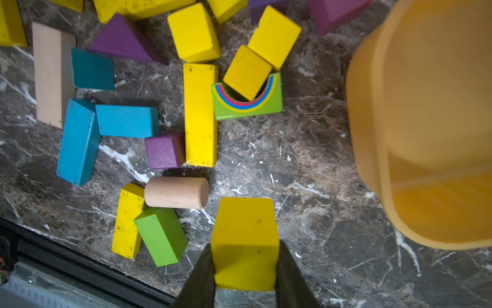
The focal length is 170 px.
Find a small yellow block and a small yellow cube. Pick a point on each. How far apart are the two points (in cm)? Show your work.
Small yellow block: at (274, 37), depth: about 13.1 cm
Small yellow cube: at (248, 71), depth: about 13.9 cm
Gap across the image: about 2.8 cm
Depth gap = 13.9 - 13.1 = 0.8 cm
Total distance = sqrt(gap across the image^2 + depth gap^2) = sqrt(2.8^2 + 0.8^2) = 2.9 cm
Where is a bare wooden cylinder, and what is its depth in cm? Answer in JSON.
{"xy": [170, 191], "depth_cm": 17.4}
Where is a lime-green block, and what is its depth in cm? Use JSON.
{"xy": [157, 223], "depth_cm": 18.4}
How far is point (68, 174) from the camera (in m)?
0.198
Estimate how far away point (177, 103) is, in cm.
18.0
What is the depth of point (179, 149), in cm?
17.0
